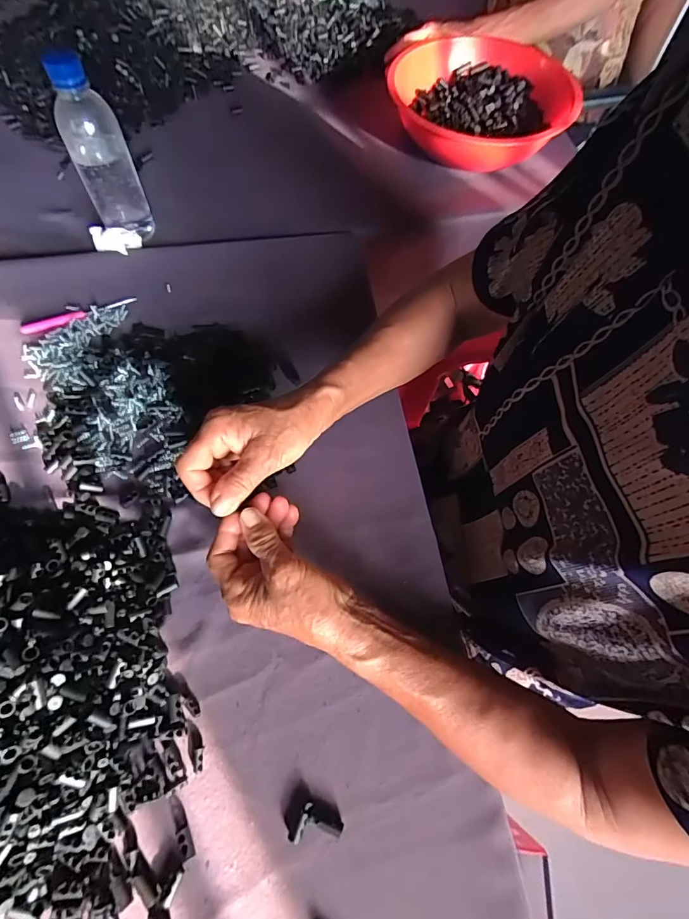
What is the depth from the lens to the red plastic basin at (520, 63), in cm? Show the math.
Edges: (388, 92), (582, 92)
True size parallel to the image plane ≈ 28.1 cm
Apparent size = 582 - 388 = 194 px
Focal length ≈ 420 px
Distance = focal length · true size / apparent size = 420 · 28.1 / 194 = 60.8 cm
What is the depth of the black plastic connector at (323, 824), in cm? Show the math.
Edges: (289, 832), (342, 832)
True size parallel to the image plane ≈ 3.7 cm
Apparent size = 342 - 289 = 53 px
Distance = focal length · true size / apparent size = 420 · 3.7 / 53 = 29.3 cm
